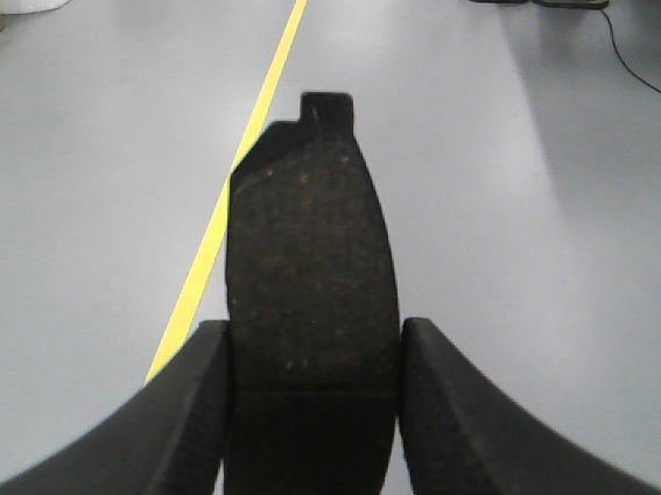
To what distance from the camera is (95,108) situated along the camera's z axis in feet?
7.09

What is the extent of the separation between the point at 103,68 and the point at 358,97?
1.11m

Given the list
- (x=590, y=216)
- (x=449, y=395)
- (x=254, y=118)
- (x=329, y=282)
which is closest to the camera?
(x=449, y=395)

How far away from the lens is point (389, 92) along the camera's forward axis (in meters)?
2.27

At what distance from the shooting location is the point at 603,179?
6.125 feet

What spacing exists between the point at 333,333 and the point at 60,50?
9.240 ft

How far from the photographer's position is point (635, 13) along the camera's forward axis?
289.6 cm

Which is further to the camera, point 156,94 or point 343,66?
point 343,66

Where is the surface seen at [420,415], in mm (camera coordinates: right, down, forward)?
(16, 30, 106)

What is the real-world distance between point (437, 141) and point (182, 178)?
0.88m

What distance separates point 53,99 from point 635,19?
2711 millimetres

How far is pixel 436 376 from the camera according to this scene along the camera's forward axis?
0.10 meters

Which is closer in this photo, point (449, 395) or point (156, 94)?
point (449, 395)

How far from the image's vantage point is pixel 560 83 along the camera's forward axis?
2.35 m

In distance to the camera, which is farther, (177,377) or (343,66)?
(343,66)

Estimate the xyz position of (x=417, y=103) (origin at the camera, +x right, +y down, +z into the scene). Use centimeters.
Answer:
(33.8, -55.9, 221.5)

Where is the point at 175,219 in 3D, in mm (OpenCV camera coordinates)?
(-455, -82, 1686)

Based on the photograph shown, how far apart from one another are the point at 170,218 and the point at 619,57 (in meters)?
2.05

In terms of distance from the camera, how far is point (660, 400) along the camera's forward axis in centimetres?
129.2

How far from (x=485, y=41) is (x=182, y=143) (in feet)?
4.96

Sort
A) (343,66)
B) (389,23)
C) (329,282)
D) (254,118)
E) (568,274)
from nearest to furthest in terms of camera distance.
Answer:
(329,282) → (568,274) → (254,118) → (343,66) → (389,23)

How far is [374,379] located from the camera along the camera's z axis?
0.15m

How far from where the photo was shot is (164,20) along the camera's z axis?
2.80m
